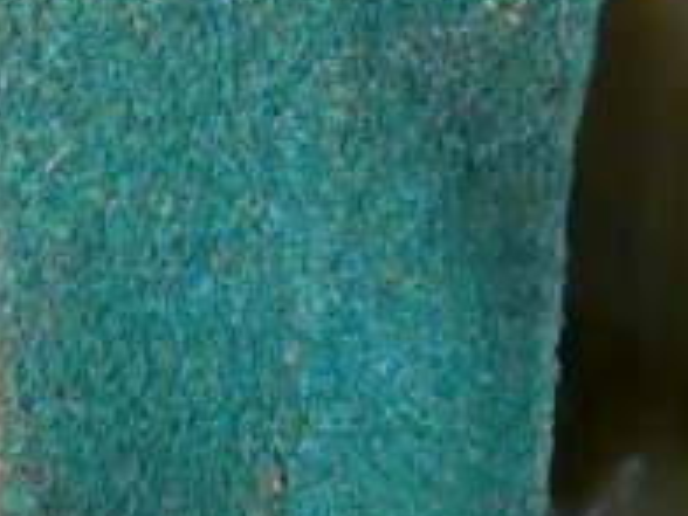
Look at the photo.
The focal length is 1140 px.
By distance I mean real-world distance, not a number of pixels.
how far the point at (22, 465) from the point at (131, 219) Best guess: 2.5 centimeters.
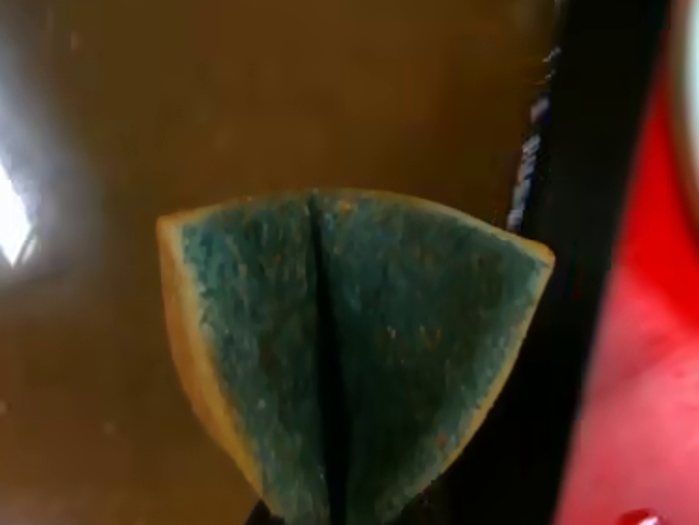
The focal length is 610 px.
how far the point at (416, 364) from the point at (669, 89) Best guess: 12.4 centimeters.
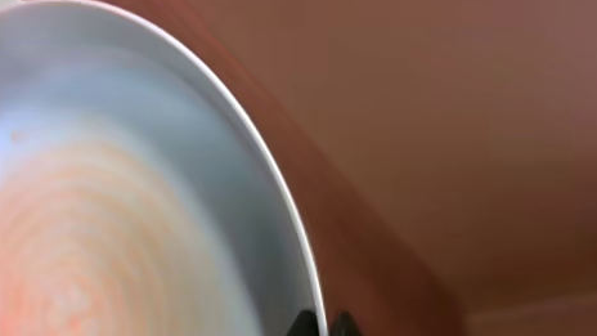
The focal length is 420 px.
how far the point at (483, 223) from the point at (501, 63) Best guess: 28.6 centimeters.
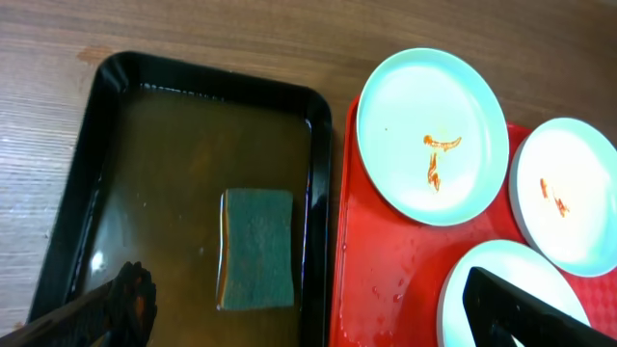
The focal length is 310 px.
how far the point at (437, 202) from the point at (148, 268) Best guess: 27.3 centimeters.
